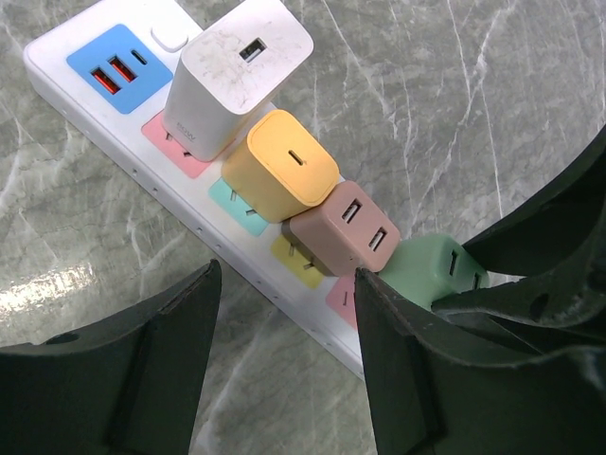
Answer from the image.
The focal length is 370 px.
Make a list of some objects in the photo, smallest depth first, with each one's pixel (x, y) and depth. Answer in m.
1. white charger: [236, 66]; 0.137 m
2. yellow charger: [279, 169]; 0.154 m
3. pink charger: [347, 232]; 0.160 m
4. white power strip: [195, 192]; 0.179 m

